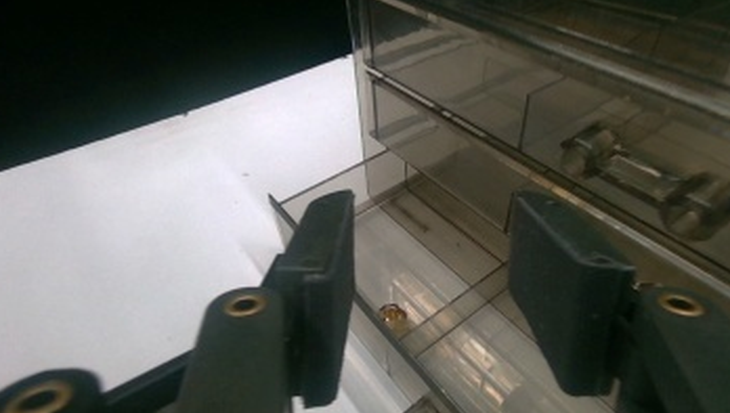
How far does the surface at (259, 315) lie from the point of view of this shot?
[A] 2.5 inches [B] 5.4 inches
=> [A]
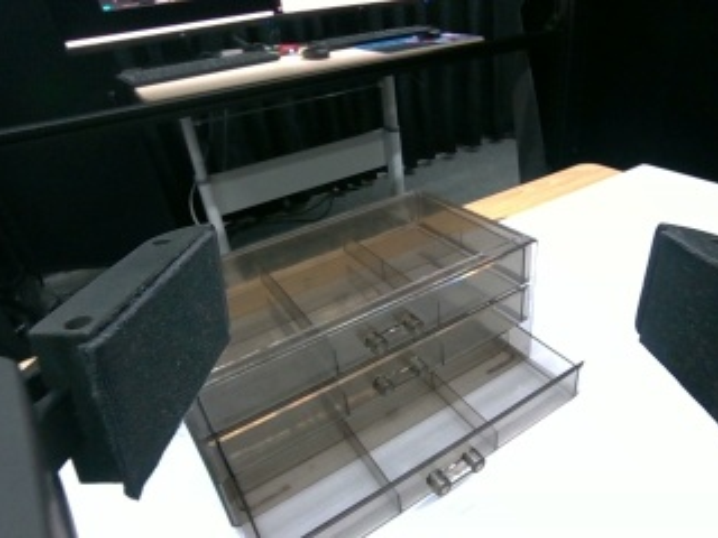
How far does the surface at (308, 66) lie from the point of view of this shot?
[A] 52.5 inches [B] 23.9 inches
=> [A]
